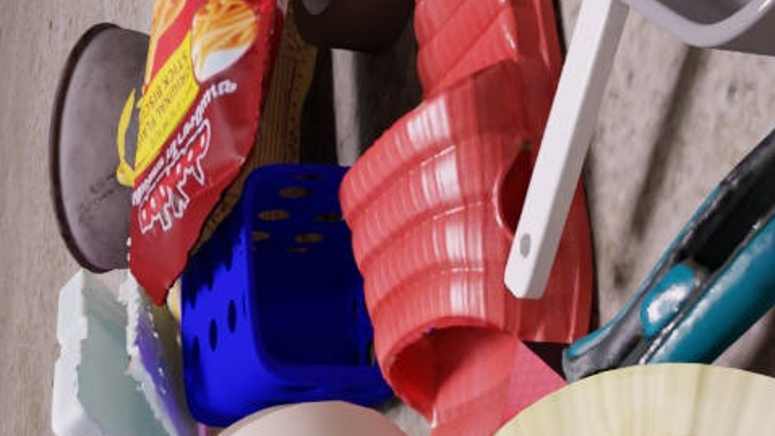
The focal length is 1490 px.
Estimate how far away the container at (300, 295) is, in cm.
60.9
